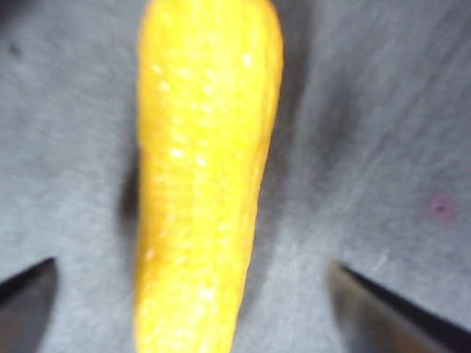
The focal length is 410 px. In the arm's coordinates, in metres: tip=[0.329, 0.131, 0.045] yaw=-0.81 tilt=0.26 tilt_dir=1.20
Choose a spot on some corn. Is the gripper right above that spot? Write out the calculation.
Corn: at (207, 173)
Where the gripper would land: (203, 288)
Gap right in the picture ≈ 0.000 m
Gap up in the picture ≈ 0.035 m
Picture right, in the arm's axes = (cos(yaw), sin(yaw)) = (cos(-0.81), sin(-0.81)) = (0.689, -0.724)
Picture up, in the arm's axes = (-sin(yaw), cos(yaw)) = (0.724, 0.689)
Move = gap right × picture right + gap up × picture up = 0.000 × (0.689, -0.724) + 0.035 × (0.724, 0.689) = (0.025, 0.024) m
Goal = tip + move = (0.329, 0.131) + (0.025, 0.024) = (0.354, 0.155) m
Distance to move = √(0.025² + 0.024²) = 0.035 m
Lined up (within 0.02 m)? 0.035 ≥ 0.02, so no
